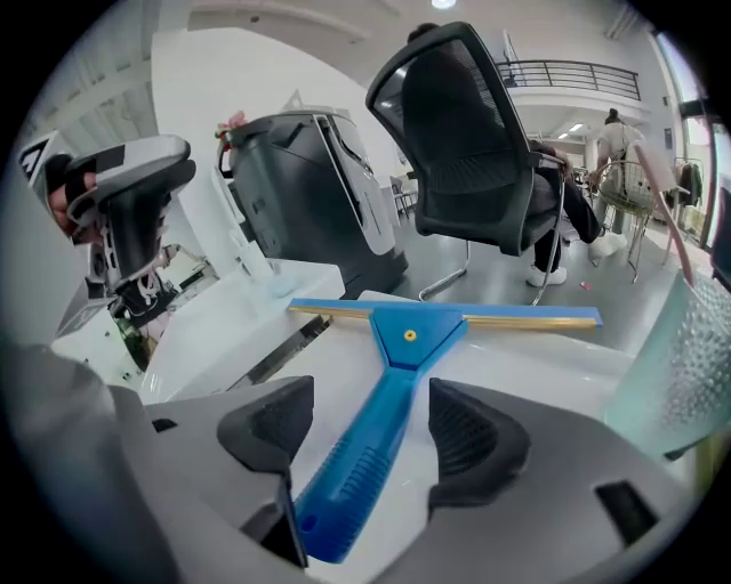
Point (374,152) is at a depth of 245.3 centimeters.
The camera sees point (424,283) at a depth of 113.0 centimeters.
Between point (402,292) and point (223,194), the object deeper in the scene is point (402,292).
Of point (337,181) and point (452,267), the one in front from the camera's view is point (337,181).
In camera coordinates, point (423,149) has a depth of 50.3 centimeters.
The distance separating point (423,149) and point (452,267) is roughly 88.0 centimeters.
